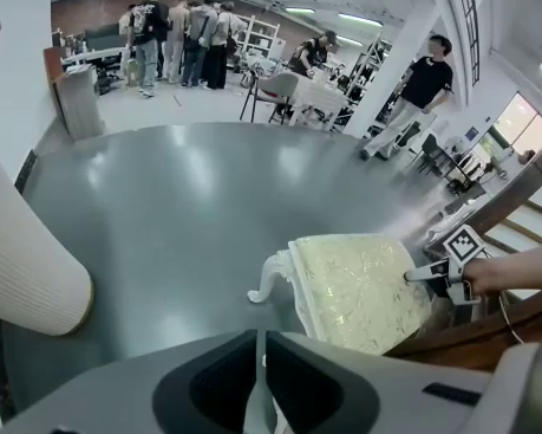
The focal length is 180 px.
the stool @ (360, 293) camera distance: 29.1 cm
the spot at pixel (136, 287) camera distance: 48.9 cm
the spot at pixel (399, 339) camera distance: 24.8 cm
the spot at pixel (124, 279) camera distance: 49.0 cm
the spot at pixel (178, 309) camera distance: 49.9 cm
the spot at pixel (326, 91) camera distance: 211.4 cm
